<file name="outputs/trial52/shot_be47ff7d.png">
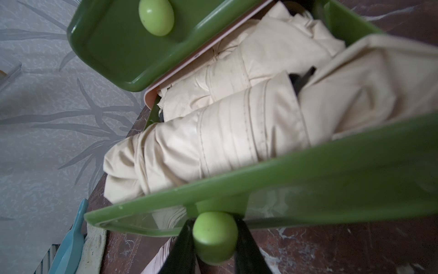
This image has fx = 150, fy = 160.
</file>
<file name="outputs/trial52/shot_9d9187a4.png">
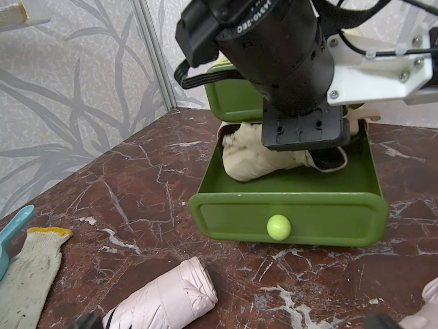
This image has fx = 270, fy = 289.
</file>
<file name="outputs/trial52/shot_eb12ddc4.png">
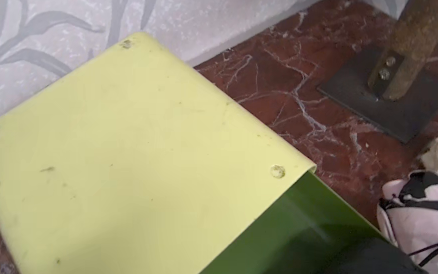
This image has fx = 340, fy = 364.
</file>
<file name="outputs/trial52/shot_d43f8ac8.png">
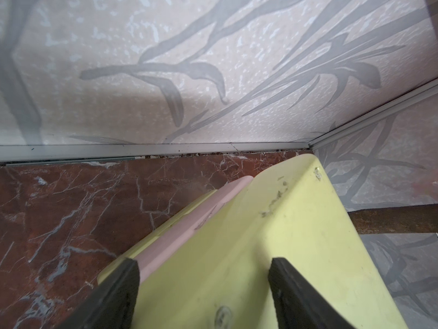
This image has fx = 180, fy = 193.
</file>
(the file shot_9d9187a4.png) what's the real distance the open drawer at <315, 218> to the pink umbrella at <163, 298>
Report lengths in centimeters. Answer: 18.6 cm.
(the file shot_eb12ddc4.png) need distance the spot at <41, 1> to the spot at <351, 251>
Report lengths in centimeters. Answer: 44.3 cm.
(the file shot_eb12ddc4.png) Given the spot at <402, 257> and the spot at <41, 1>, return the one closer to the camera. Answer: The spot at <402, 257>.
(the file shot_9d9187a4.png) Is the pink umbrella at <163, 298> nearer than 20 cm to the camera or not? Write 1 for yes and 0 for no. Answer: 0
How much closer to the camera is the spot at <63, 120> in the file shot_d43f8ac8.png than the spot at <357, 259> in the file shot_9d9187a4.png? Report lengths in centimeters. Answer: 10.7 cm.
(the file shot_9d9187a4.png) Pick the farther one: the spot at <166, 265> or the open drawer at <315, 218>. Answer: The spot at <166, 265>.
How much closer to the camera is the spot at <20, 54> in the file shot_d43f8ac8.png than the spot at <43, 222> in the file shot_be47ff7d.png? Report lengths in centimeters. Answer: 36.0 cm.
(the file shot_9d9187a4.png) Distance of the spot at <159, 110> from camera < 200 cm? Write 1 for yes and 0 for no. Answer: 1
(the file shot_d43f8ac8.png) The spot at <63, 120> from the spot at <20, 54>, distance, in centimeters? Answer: 9.7 cm.
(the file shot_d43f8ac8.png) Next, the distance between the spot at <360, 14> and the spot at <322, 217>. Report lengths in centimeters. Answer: 24.5 cm.
